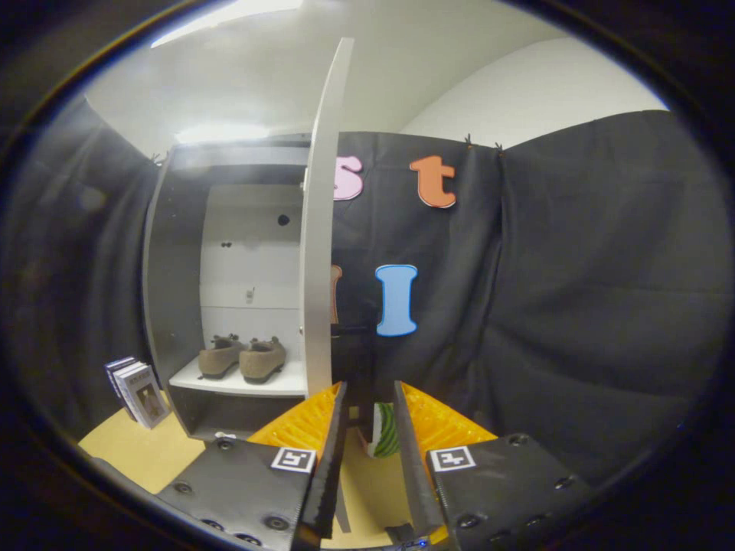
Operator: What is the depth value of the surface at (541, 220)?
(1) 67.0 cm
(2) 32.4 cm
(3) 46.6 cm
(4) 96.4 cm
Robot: (1) 67.0 cm
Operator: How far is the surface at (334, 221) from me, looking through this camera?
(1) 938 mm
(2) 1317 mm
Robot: (1) 938 mm
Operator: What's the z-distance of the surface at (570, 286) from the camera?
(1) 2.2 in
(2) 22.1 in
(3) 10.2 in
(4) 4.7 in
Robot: (2) 22.1 in
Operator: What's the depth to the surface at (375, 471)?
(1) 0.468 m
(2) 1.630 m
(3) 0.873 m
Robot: (1) 0.468 m
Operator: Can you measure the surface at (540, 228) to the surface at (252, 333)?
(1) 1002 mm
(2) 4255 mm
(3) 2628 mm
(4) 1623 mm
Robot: (1) 1002 mm
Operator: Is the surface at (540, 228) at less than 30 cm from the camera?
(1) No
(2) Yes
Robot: (1) No
